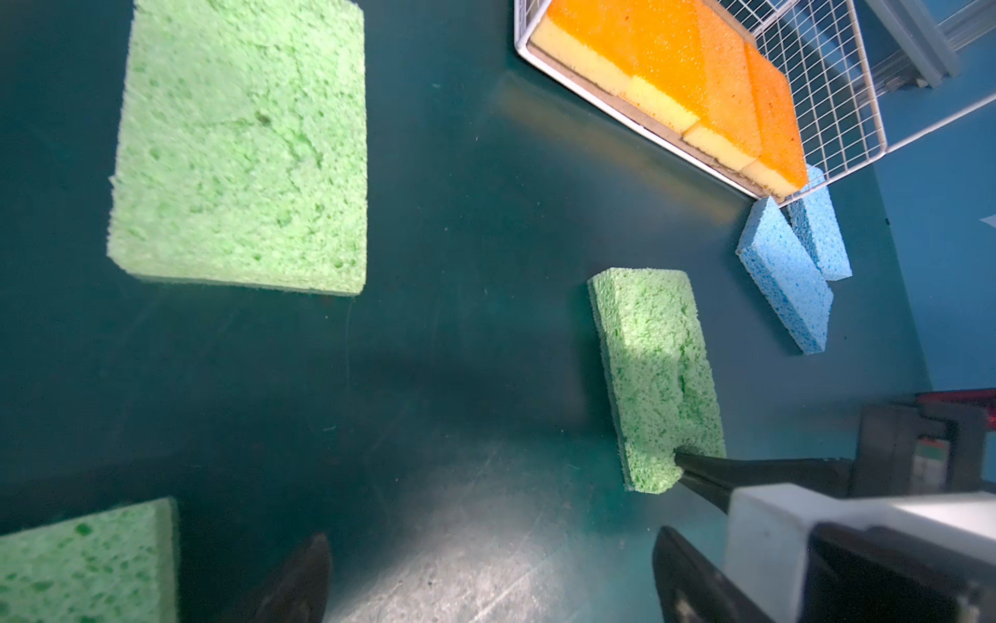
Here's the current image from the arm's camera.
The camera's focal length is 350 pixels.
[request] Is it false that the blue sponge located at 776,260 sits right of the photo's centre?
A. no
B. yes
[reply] A.
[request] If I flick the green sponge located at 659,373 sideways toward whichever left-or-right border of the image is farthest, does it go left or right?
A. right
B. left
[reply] B.
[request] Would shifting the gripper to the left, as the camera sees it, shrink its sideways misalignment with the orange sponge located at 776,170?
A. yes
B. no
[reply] B.
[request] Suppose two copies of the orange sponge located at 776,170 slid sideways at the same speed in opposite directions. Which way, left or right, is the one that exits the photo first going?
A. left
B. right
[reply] B.
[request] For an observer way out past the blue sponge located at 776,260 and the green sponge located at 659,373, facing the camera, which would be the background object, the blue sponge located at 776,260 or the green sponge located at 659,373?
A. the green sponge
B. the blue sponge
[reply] A.
